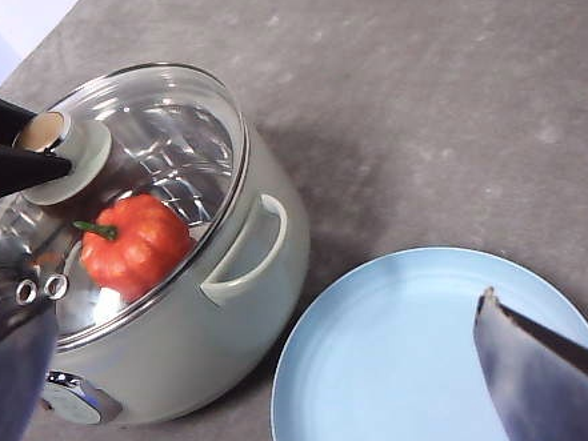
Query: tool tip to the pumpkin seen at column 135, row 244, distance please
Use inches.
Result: About 11.9 inches from the pumpkin seen at column 135, row 244.
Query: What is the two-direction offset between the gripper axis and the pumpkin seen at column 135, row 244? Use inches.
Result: You'd move 3.6 inches to the left and 4.4 inches down.
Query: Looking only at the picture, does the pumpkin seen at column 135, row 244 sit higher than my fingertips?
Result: Yes.
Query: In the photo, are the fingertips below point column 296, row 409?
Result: No.
